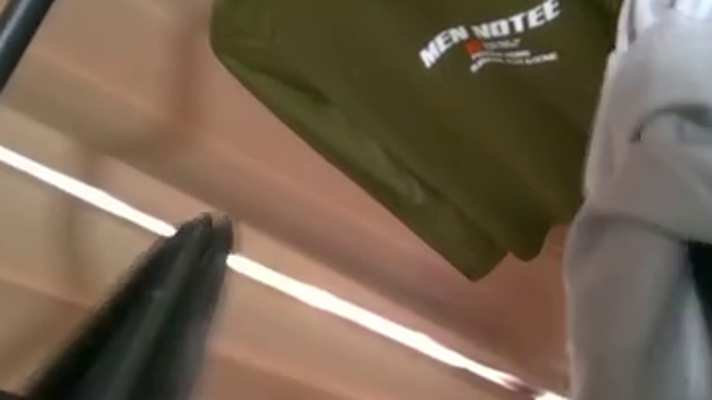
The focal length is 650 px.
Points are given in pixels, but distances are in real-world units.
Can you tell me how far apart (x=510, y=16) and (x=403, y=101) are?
0.145 m

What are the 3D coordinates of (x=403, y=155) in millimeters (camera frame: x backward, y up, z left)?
(-752, 50, -56)

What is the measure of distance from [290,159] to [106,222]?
22.4 cm

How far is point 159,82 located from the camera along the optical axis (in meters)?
0.696

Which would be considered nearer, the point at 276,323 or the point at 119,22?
the point at 119,22

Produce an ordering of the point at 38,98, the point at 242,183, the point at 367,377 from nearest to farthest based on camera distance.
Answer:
1. the point at 38,98
2. the point at 242,183
3. the point at 367,377

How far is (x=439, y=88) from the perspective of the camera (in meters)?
0.673

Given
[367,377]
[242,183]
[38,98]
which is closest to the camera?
[38,98]

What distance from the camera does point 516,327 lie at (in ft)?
3.528

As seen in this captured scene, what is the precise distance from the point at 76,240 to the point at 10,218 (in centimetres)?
6.0

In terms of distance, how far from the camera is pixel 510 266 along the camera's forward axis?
1040 millimetres

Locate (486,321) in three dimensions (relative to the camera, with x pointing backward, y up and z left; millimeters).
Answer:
(-1023, -196, -212)

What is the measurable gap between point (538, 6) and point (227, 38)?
290 mm

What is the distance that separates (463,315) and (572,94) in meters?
0.437

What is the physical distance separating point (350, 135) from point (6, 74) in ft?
1.180

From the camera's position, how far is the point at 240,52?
65.5 centimetres

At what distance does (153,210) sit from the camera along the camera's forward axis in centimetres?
67.1

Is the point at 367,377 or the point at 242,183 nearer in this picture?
the point at 242,183

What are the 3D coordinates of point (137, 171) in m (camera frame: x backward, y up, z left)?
(-0.649, 0.026, 0.207)

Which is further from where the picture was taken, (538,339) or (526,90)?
(538,339)

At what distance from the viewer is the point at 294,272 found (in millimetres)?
781

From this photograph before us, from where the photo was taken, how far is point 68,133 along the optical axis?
0.615 m

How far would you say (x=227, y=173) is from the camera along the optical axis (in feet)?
2.467
